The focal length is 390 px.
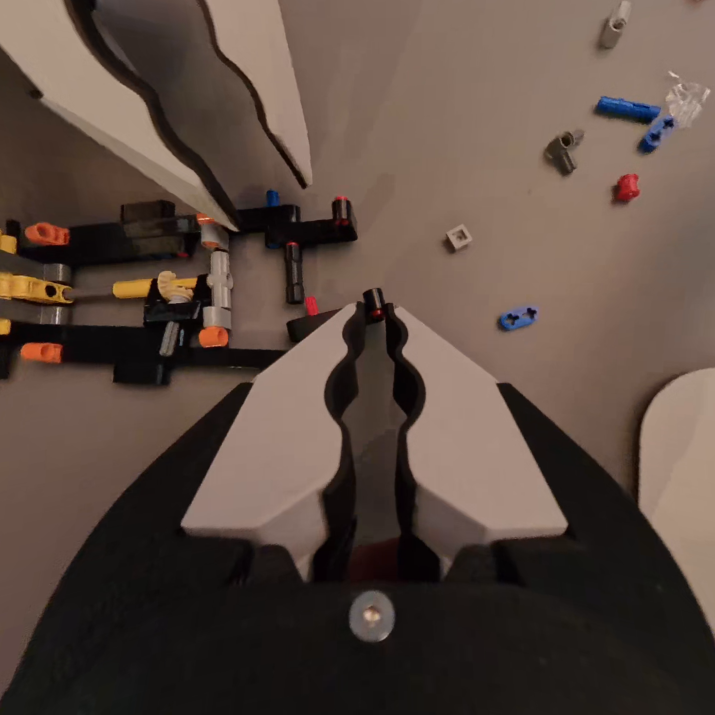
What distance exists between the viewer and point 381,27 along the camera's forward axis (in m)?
0.177

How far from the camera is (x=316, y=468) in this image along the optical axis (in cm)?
7.4

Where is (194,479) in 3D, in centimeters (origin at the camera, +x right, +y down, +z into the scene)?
(-2.9, 2.2, 7.3)

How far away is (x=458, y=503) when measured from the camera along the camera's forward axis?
6.7cm

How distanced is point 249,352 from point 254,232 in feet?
0.174

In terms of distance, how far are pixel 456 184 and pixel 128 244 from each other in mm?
144

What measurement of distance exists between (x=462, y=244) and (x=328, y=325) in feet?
0.248

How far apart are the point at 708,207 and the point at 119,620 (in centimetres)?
22.0

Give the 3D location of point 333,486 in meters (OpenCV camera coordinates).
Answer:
(-0.004, 0.023, 0.071)

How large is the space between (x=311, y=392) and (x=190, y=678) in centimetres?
5.4

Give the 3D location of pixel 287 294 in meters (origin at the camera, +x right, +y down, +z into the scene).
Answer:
(-0.028, -0.026, 0.163)

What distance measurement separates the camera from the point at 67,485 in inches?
6.96

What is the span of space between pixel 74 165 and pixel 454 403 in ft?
0.703

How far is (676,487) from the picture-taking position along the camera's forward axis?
0.140 m

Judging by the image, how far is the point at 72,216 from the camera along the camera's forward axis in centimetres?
19.0

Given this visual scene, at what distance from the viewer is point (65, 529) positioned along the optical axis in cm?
17.5

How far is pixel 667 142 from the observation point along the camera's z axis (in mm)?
154

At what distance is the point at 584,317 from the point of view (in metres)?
0.153
